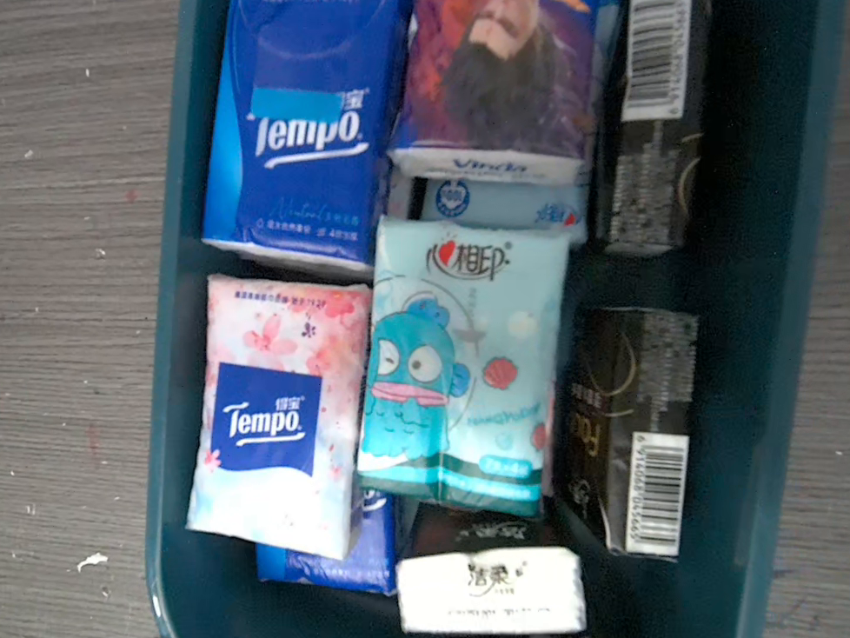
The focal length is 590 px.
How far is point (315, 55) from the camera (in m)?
0.16
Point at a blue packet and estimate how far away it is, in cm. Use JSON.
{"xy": [317, 33], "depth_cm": 16.3}
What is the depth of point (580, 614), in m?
0.15
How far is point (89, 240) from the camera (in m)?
0.25
